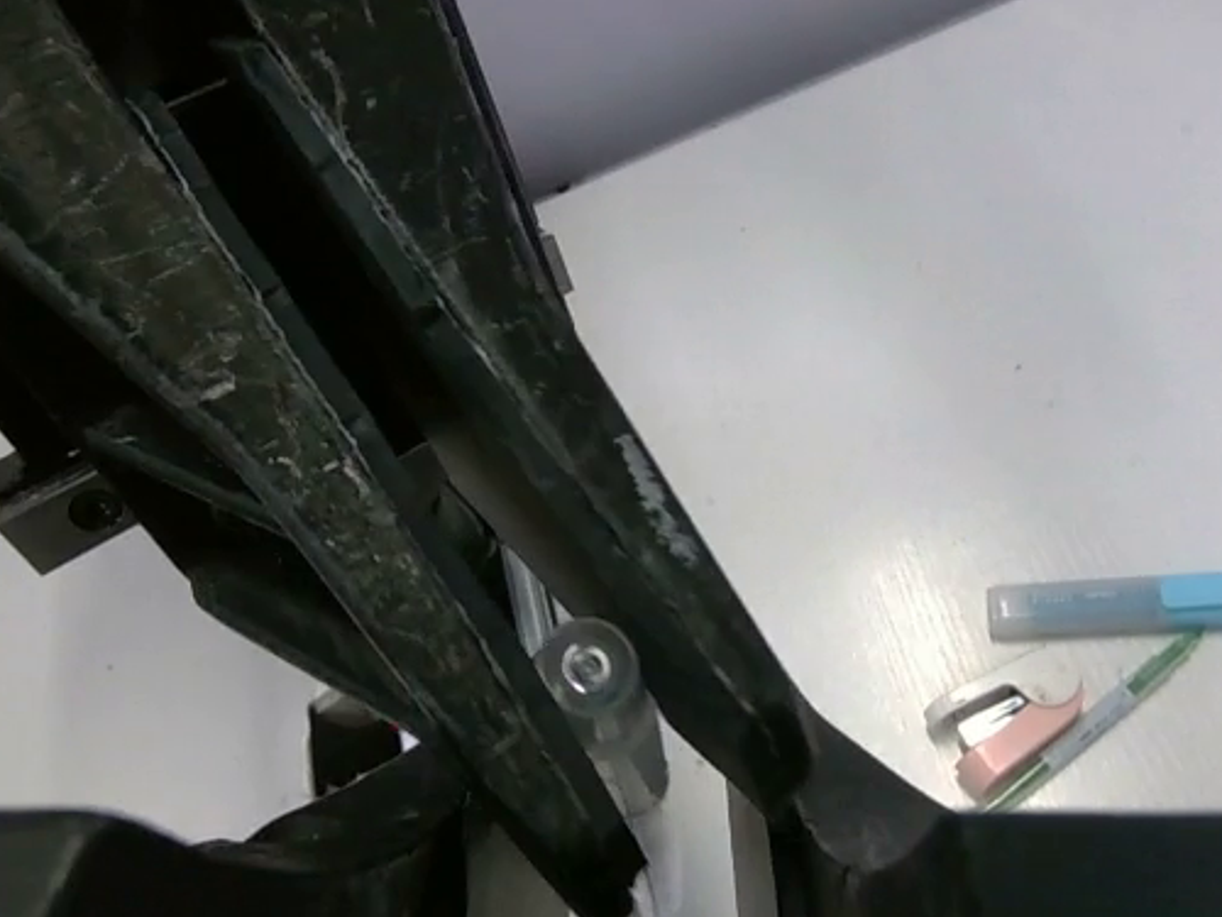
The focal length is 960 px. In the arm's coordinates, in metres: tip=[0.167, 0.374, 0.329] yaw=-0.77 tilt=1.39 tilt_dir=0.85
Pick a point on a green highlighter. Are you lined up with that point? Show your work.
Green highlighter: pixel (1137, 688)
Spot straight below the gripper: (655, 651)
Error right in the picture: about 0.122 m
Error up in the picture: about 0.086 m, after correcting for the viewing angle (in raw pixels, the point is below the landing spot)
Picture right, in the arm's axes = (cos(yaw), sin(yaw)) = (cos(-0.77), sin(-0.77)) = (0.718, -0.696)
Picture up, in the arm's axes = (-sin(yaw), cos(yaw)) = (0.696, 0.718)
Move = error right * picture right + error up * picture up = 0.122 * (0.718, -0.696) + 0.086 * (0.696, 0.718) = (0.147, -0.023) m
New position = tip + move = (0.167, 0.374) + (0.147, -0.023) = (0.314, 0.351) m
Length of the move = sqrt(0.147^2 + (-0.023)^2) = 0.149 m
Lined up (within 0.02 m)? 0.149 >= 0.02, so no
